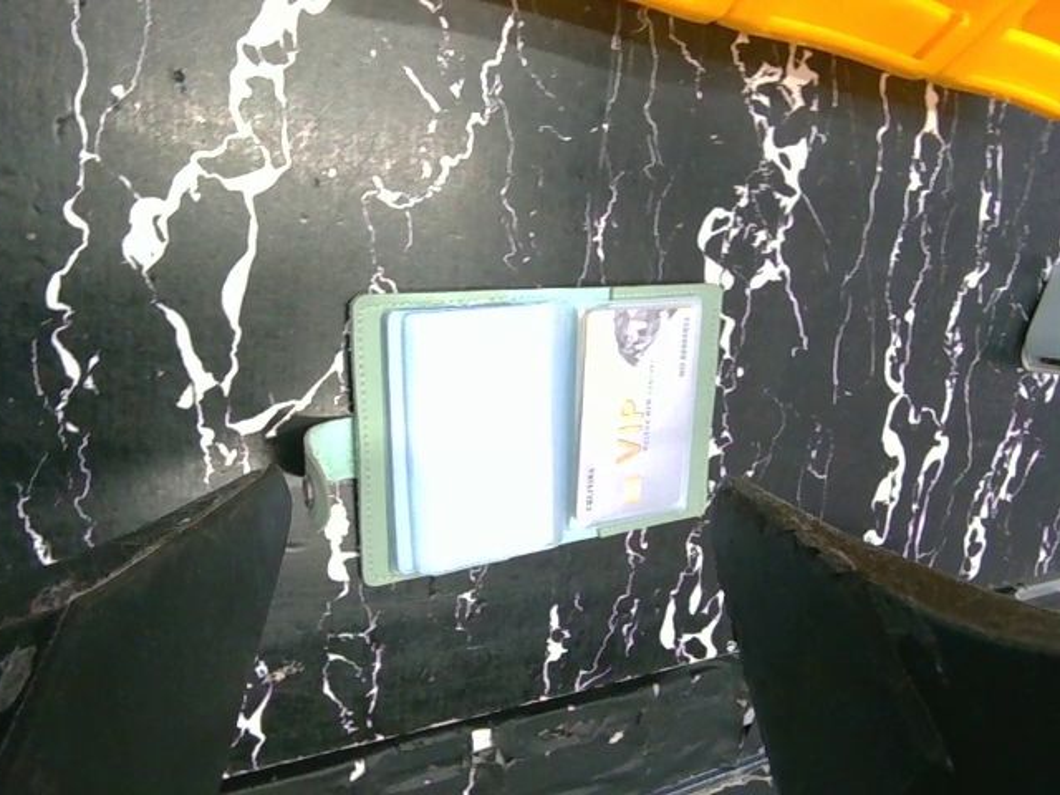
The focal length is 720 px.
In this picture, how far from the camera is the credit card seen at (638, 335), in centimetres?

about 28.4 cm

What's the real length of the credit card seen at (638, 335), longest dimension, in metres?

about 0.090 m

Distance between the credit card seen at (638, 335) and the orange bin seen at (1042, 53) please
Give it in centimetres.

about 21.8 cm

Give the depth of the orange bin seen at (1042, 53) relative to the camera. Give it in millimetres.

about 304 mm

